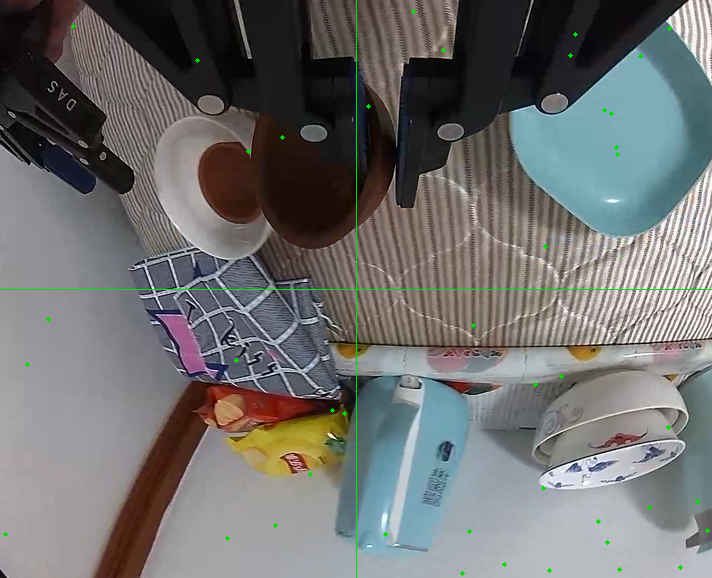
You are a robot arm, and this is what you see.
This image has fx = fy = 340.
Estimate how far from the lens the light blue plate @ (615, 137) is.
The depth is 6.2 inches.
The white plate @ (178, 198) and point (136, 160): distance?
Somewhere around 5.1 inches.
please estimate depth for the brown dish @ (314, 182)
Roughly 5.5 inches.
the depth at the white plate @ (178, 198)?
Its depth is about 10.2 inches.
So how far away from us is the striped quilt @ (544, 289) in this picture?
It's roughly 10.3 inches from the lens.
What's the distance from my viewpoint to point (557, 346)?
Depth: 11.6 inches.
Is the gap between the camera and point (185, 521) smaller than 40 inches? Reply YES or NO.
YES
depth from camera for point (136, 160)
Looks like 12.1 inches.
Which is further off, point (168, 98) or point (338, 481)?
The farther one is point (338, 481).
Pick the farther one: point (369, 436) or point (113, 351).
Point (113, 351).
